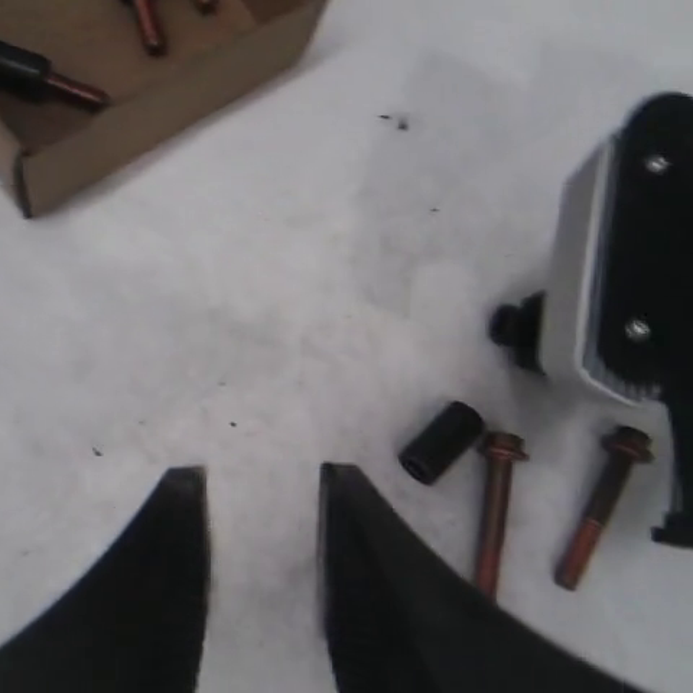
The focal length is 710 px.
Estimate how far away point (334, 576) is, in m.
0.100
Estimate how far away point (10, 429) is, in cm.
25.6
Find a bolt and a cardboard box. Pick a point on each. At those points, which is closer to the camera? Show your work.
Bolt: at (627, 446), depth ≈ 30.1 cm
Cardboard box: at (46, 150), depth ≈ 24.2 cm
Comparison: 24.2 < 30.1
Answer: cardboard box
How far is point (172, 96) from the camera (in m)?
0.269
